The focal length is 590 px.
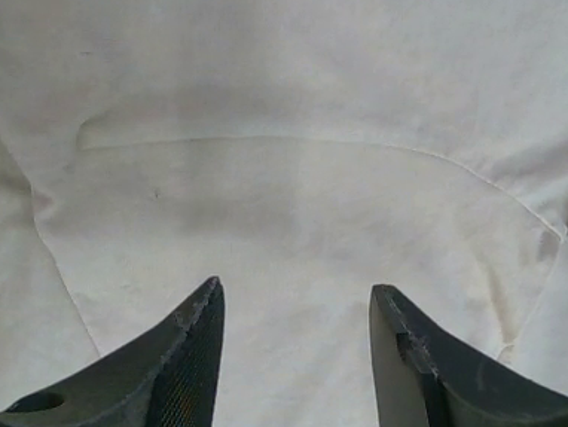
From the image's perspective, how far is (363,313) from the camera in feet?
0.767

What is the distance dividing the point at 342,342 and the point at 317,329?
0.047ft

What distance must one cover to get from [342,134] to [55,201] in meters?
0.098

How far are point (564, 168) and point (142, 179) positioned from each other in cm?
17.7

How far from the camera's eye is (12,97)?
0.573 ft

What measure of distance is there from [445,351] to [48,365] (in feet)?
0.504

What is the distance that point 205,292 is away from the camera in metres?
0.139

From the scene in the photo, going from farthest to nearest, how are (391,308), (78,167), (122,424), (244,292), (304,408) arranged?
(304,408)
(244,292)
(78,167)
(391,308)
(122,424)

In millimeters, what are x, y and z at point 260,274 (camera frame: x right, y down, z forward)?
(-8, 22, 213)

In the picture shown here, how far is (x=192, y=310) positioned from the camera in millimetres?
122

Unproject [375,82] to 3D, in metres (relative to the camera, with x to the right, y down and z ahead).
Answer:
(0.033, -0.046, 0.207)

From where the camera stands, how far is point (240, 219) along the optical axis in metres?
0.205

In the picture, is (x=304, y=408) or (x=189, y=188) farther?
(x=304, y=408)

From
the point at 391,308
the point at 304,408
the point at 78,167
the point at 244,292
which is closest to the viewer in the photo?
the point at 391,308

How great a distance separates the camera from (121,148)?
0.613 feet

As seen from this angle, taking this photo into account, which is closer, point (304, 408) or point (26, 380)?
point (26, 380)

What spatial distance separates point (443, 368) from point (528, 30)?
0.179 metres

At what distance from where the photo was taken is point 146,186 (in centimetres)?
19.3

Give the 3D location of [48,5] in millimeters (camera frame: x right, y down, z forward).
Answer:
(-67, -60, 170)

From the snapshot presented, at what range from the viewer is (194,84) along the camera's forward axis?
0.620ft

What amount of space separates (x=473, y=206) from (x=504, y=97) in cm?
4.5

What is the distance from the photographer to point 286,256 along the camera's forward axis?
0.704 ft
